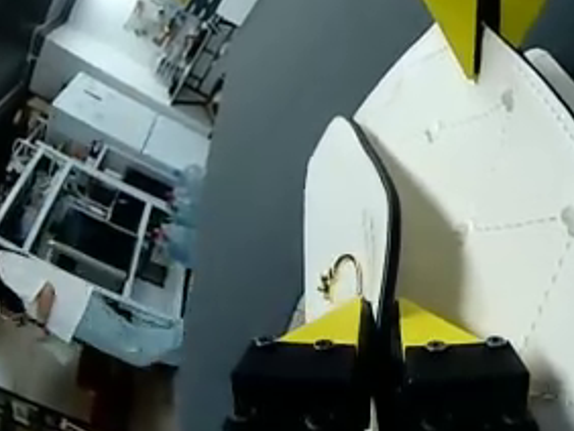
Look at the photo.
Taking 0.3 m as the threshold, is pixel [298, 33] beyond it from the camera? Yes.
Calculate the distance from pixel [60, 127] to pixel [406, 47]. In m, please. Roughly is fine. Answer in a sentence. Measured in 3D, the distance from pixel [60, 127] to pixel [406, 47] is 5.0 m.
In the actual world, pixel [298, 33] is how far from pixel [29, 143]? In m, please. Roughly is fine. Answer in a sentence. The direct distance between pixel [298, 33] and pixel [29, 143] works out to 4.5 m.
